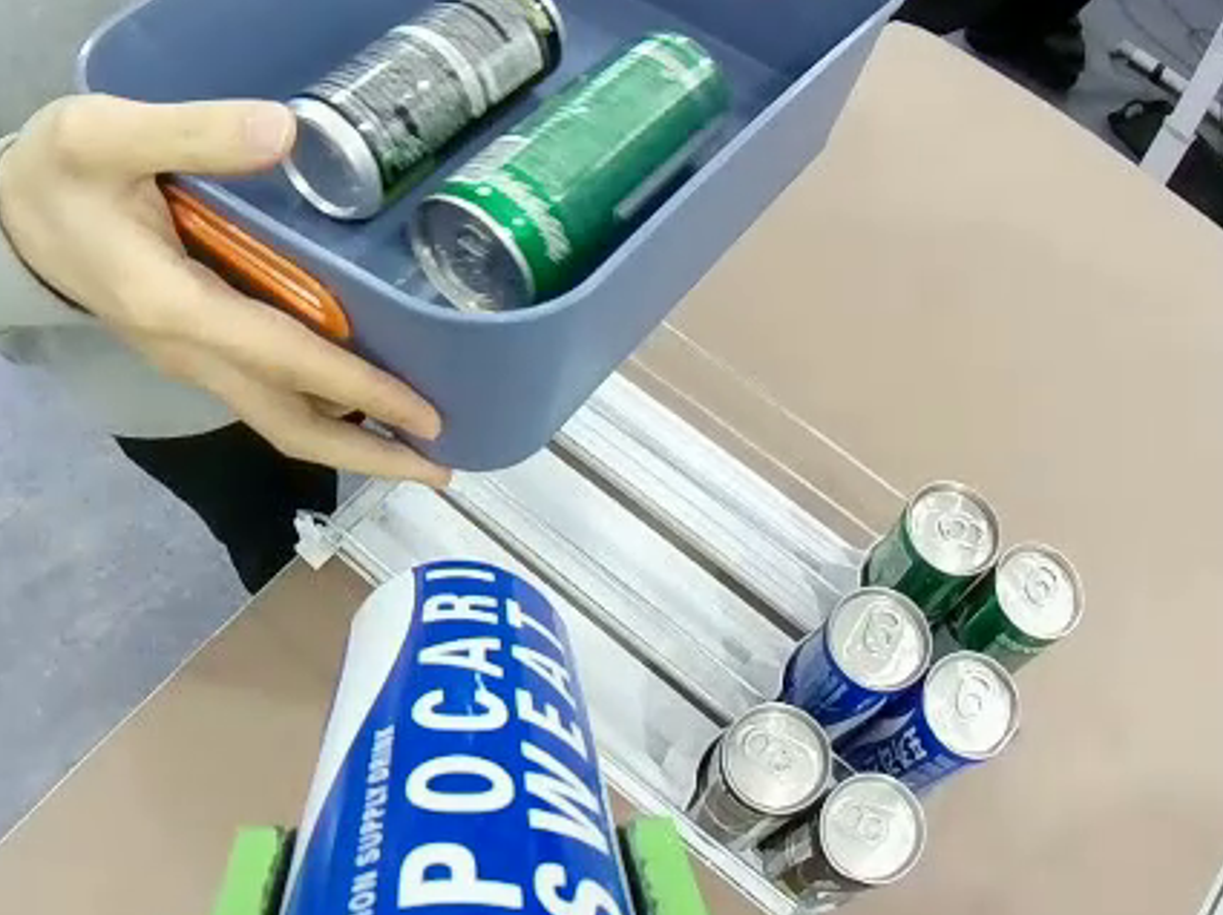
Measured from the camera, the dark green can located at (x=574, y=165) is 32.0 centimeters away.
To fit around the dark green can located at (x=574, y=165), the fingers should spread 4.8 centimeters.
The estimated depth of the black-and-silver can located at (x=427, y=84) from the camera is 34.4 centimeters.
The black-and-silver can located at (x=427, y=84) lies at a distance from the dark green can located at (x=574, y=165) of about 6.8 centimeters.
